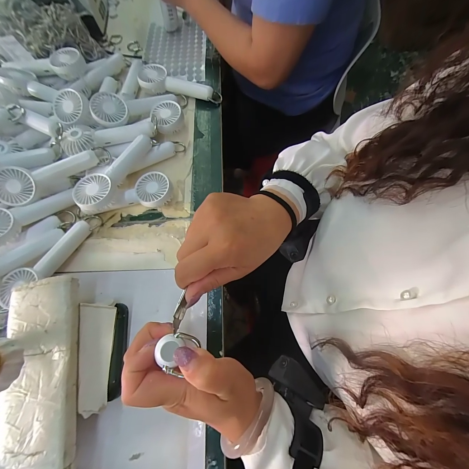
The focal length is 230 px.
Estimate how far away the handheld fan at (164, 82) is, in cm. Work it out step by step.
Edges: (139, 70), (220, 102)
Physical span ≈ 16.9 cm
Apparent span = √((220 - 139)² + (102 - 70)²) = 87 px
Depth = focal length · physical span / apparent span = 230 · 16.9 / 87 = 44.7 cm
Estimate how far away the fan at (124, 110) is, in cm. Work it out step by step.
Edges: (89, 101), (177, 101)
Physical span ≈ 15.7 cm
Apparent span = 177 - 89 = 88 px
Depth = focal length · physical span / apparent span = 230 · 15.7 / 88 = 41.0 cm
